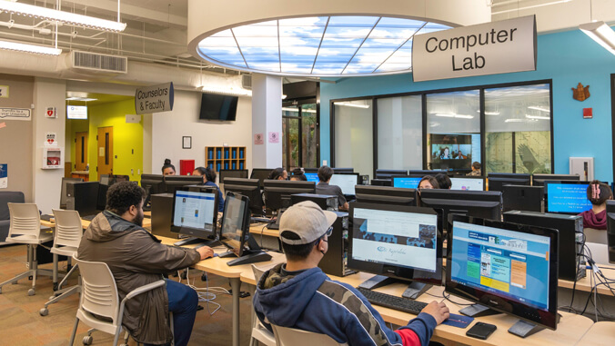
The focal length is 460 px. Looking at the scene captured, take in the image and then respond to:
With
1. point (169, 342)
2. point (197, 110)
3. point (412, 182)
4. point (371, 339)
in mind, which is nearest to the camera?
point (371, 339)

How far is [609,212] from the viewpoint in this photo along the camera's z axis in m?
2.84

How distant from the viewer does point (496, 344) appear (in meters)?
1.93

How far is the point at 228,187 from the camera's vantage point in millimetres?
5090

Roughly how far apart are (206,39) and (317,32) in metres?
1.51

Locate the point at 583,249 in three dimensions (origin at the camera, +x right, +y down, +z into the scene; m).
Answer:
(1.68, 0.47, 2.78)

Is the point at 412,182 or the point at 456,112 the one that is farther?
the point at 456,112

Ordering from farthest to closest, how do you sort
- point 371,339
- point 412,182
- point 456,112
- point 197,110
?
point 197,110, point 456,112, point 412,182, point 371,339

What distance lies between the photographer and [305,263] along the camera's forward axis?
6.07ft

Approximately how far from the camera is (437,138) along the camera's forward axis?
33.5ft

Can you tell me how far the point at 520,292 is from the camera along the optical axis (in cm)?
209

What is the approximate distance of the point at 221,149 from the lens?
13.1 metres

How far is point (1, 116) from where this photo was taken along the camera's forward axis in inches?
362

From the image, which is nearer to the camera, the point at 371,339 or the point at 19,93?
the point at 371,339

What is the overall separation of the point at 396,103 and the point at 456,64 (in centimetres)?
642

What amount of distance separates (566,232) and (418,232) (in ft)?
2.78

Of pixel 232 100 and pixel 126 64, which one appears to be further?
pixel 232 100

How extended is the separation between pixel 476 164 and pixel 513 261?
7206 millimetres

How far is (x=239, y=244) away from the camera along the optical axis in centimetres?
340

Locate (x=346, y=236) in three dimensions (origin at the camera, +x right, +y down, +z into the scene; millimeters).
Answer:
(253, 417, 2984)

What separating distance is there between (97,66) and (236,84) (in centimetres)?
364

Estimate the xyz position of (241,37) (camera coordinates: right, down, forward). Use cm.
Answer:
(-90, -184, 619)

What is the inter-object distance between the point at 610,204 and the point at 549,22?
21.2ft
